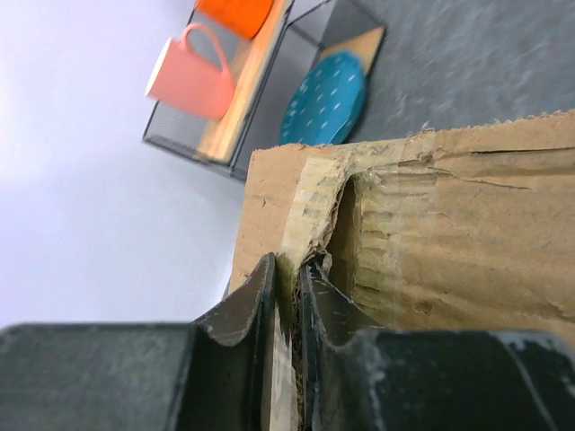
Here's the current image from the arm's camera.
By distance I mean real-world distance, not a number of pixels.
The straight-line distance between the spot at x=188, y=30 and the spot at x=5, y=149 is 34.1 cm.
The z-distance from the camera to the spot at x=5, y=149 is 53.0 cm.
Going straight from the spot at x=255, y=273 to the spot at x=0, y=58 covers 62.5 cm.
The z-distance from the camera to the spot at x=490, y=294 is 9.0 cm.
For the spot at x=0, y=58 versus the spot at x=234, y=216, the deeper object is the spot at x=234, y=216.
The photo places the spot at x=255, y=273 at a depth of 11.8 cm.
